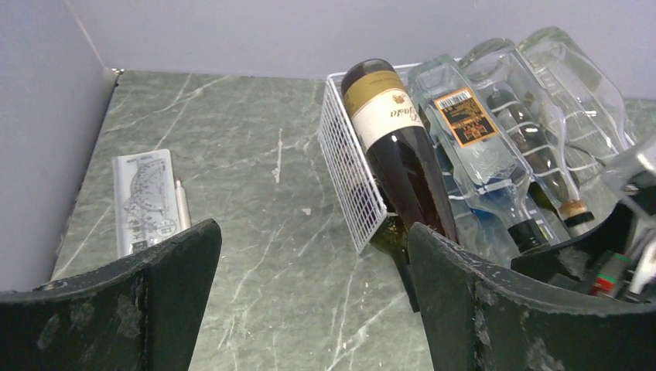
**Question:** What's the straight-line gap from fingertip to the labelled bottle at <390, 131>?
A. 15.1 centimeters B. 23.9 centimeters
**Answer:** B

